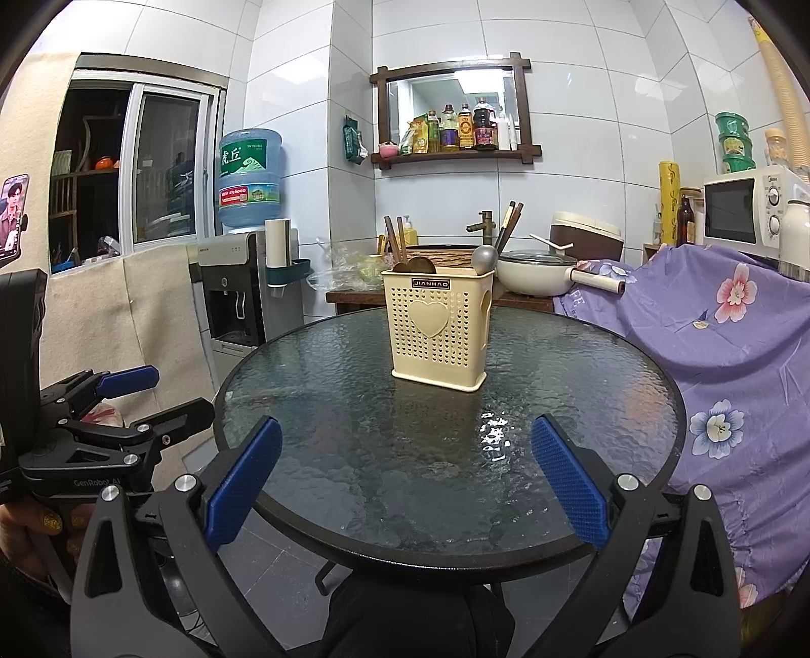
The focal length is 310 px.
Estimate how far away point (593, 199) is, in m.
1.101
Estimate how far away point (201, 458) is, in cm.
110.5
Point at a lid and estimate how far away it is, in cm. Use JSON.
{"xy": [563, 218], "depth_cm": 101.0}
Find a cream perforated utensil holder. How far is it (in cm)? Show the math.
Pixel: (437, 314)
Edges: (389, 323), (488, 331)
Span in the image = √((488 − 389)² + (331 − 323)²) = 99 px
Real span ≈ 13.8 cm
Depth = focal length × real span / span in the image = 310 × 13.8 / 99 = 43.2 cm
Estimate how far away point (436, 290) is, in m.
0.388
